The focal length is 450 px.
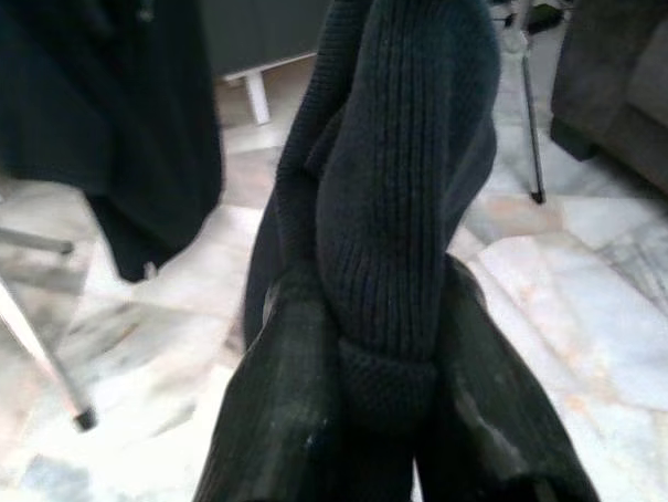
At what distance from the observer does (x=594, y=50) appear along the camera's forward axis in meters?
0.99

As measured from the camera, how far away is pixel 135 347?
88.1cm

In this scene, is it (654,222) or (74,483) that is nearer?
(74,483)

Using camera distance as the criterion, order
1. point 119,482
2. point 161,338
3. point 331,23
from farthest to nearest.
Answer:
point 161,338 > point 119,482 > point 331,23

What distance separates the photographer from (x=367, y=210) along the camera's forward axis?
6.2 centimetres

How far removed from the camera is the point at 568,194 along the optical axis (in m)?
1.09

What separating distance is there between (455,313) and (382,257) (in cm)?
1.3

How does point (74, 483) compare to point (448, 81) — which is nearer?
point (448, 81)

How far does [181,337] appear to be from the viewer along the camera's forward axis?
0.89m

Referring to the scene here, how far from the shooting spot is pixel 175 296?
953 mm

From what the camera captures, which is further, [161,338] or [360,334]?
[161,338]

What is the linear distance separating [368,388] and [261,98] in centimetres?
130.3

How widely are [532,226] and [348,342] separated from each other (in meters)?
1.08

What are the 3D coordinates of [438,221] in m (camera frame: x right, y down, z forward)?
(0.014, -0.004, 0.061)

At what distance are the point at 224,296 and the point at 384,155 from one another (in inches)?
36.41

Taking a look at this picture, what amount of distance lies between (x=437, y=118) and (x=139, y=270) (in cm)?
81.3

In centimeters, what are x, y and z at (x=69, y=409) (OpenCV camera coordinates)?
(-45.5, 27.2, 76.3)

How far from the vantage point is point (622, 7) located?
0.90 m

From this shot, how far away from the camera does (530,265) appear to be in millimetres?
968

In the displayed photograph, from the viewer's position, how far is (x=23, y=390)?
83.7cm

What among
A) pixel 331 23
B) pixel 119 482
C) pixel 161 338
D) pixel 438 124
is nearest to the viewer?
pixel 438 124

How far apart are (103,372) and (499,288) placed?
814mm

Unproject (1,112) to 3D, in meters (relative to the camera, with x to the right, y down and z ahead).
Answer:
(-0.346, -0.144, 0.462)
